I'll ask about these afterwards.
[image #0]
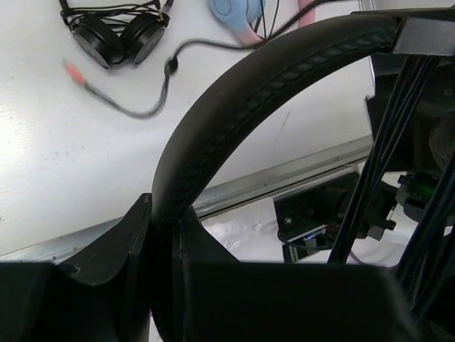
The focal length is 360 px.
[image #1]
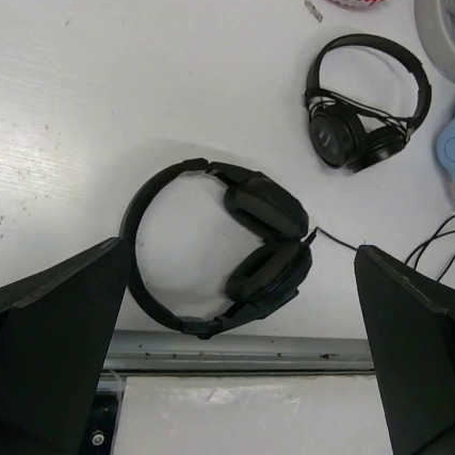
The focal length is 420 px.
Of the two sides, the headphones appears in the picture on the right.
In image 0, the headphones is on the left.
